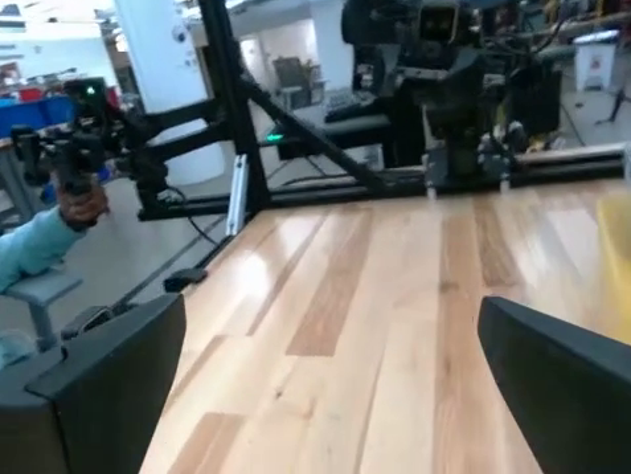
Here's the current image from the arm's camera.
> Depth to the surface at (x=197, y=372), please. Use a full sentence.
In this image, the depth of the surface at (x=197, y=372) is roughly 39.4 centimetres.
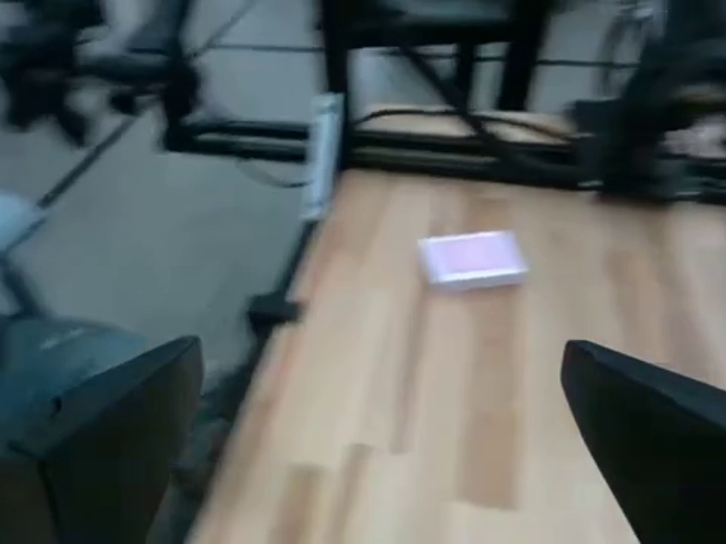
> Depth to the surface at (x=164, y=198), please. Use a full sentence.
In this image, the depth of the surface at (x=164, y=198) is roughly 190.0 centimetres.
